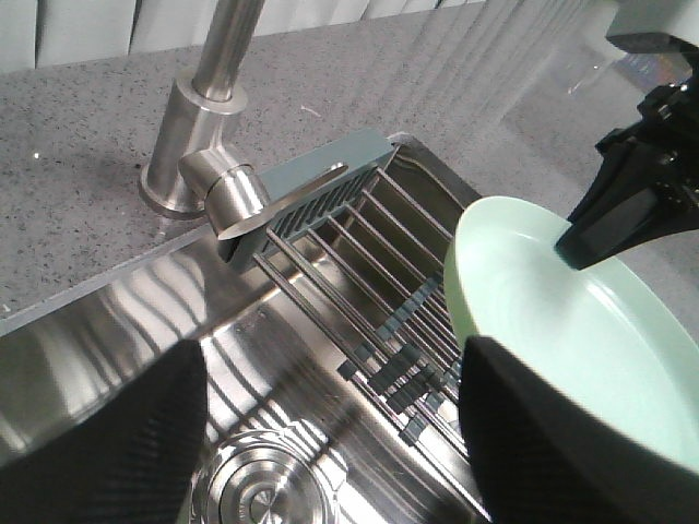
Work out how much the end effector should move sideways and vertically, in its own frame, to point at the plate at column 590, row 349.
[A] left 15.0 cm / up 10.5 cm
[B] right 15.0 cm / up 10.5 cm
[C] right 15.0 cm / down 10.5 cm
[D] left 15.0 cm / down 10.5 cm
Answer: [C]
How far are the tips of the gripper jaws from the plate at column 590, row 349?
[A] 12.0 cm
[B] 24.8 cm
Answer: [B]
